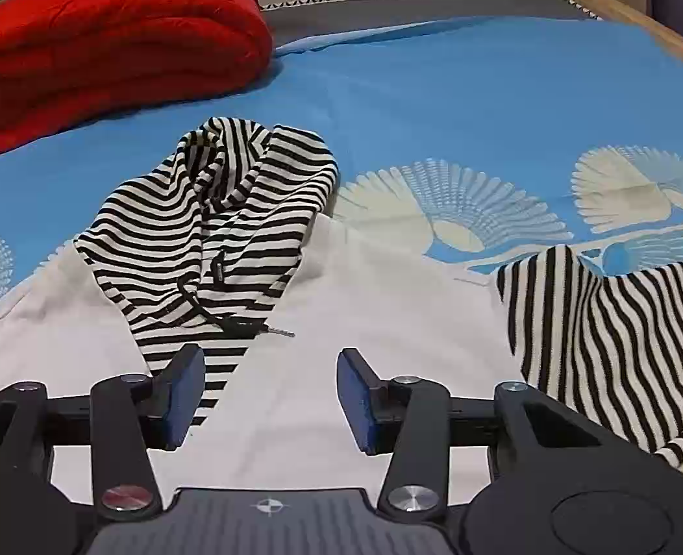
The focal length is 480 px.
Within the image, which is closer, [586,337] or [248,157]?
[586,337]

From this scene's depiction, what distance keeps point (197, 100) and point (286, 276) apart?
1.528 ft

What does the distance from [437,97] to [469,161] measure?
0.172 metres

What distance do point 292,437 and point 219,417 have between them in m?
0.056

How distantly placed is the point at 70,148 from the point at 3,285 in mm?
307

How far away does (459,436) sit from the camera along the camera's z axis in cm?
9.1

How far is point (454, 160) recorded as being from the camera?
21.20 inches

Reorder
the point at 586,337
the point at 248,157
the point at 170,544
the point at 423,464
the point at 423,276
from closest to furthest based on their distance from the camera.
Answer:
the point at 170,544
the point at 423,464
the point at 586,337
the point at 423,276
the point at 248,157

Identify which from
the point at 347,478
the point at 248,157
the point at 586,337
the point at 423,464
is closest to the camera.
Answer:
the point at 423,464

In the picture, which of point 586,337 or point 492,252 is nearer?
point 586,337

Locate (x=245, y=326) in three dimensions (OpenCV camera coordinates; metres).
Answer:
(-0.077, 0.040, 0.383)

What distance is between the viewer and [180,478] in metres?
0.295

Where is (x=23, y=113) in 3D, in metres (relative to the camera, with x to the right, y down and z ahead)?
(-0.548, -0.282, 0.675)

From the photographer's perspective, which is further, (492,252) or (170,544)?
(492,252)

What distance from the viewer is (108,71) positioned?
656 millimetres

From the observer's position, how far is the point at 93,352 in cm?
37.9

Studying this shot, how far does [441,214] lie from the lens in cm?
47.4

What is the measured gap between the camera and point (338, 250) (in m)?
0.437

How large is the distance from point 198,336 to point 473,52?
2.226ft

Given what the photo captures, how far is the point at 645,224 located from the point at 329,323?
0.345m

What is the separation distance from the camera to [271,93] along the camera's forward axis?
28.21 inches

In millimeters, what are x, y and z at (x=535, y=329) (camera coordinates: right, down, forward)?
(148, 40, 346)

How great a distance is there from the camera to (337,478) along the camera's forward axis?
0.294m
